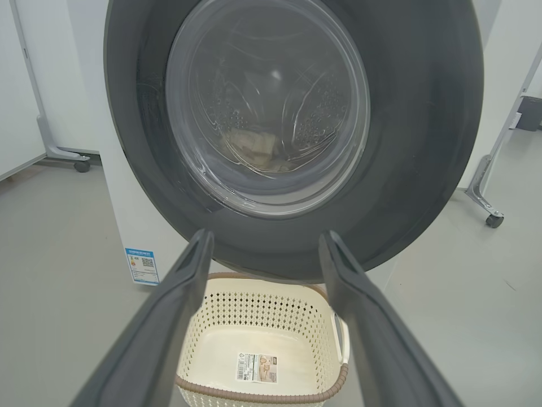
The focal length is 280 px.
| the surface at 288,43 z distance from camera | 394 mm |
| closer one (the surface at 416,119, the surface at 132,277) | The surface at 416,119 |
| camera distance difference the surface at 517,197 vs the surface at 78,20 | 952 mm |
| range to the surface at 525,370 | 584 mm |
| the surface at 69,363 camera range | 530 mm |
